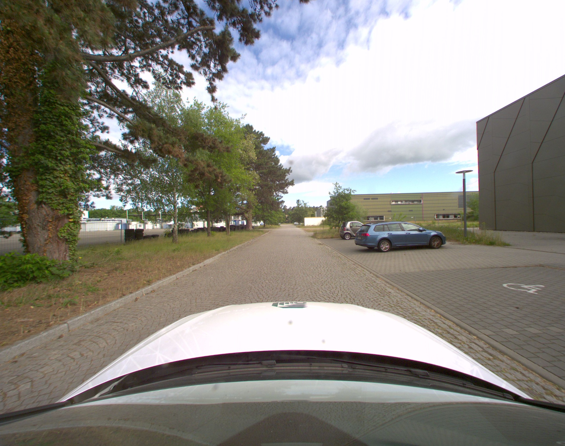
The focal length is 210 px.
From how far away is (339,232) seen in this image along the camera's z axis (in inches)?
807

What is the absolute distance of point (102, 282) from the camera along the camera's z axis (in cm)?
501

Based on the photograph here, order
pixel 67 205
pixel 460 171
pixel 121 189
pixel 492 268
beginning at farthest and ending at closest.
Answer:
pixel 460 171
pixel 121 189
pixel 492 268
pixel 67 205

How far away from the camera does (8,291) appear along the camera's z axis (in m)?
4.10

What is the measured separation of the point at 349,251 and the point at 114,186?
12699 mm

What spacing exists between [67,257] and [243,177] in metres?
12.9

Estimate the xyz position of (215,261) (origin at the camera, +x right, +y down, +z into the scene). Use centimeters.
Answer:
(-311, 175, 934)

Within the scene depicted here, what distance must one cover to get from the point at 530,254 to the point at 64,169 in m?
14.9

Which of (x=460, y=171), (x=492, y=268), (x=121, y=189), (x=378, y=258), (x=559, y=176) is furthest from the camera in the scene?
(x=559, y=176)

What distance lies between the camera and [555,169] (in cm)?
1385

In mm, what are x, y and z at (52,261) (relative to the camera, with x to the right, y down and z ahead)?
(-5147, 859, 4656)

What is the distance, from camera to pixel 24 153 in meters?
4.87

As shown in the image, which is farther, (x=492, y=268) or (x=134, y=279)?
(x=492, y=268)

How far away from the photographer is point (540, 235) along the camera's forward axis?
12947mm

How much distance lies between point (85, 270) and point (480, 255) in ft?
42.8

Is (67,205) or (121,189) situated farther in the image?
(121,189)

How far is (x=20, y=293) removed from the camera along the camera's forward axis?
3937mm

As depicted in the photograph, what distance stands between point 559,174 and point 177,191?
83.5 ft

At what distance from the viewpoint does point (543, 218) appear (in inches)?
575

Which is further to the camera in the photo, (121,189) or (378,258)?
(121,189)

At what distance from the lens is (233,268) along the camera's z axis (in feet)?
24.5

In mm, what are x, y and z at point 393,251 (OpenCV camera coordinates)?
(5332, 1457, 10479)

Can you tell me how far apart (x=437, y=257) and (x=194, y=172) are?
411 inches
